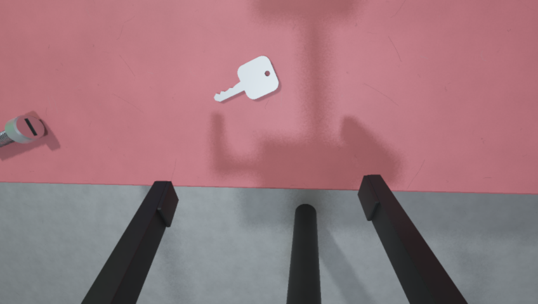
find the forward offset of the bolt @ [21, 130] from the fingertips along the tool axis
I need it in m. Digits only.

0.096

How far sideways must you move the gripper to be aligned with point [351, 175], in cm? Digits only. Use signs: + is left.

-6.7

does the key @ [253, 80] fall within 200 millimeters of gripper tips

yep

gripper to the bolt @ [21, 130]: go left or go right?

left

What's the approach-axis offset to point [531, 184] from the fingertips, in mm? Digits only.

38

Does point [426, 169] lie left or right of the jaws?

right

